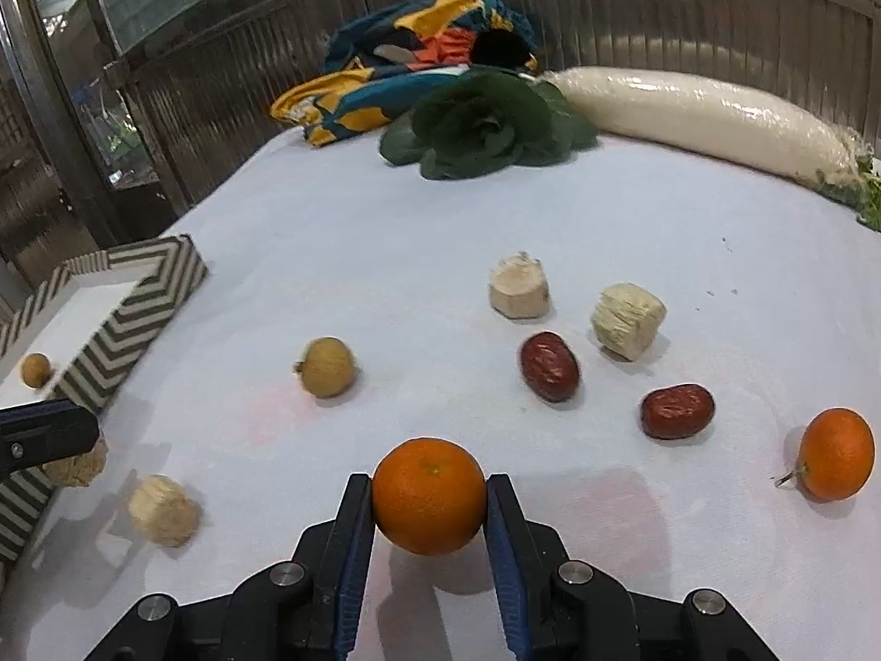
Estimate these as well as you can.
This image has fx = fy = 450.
<question>Width of the longan greater than 10 millimeters?</question>
<answer>yes</answer>
<question>Camera distance of the white radish (mm)? Roughly is fine.</question>
<answer>approx. 260 millimeters</answer>
<question>Estimate how far from the lens the leafy green vegetable is. [mm] Roughly is fine.</question>
<answer>approx. 321 millimeters</answer>
<question>How far does the longan at pixel x=326, y=366 sit from the leafy green vegetable at pixel x=481, y=134 (mm)? Roughly is fine.</question>
<answer>approx. 254 millimeters</answer>
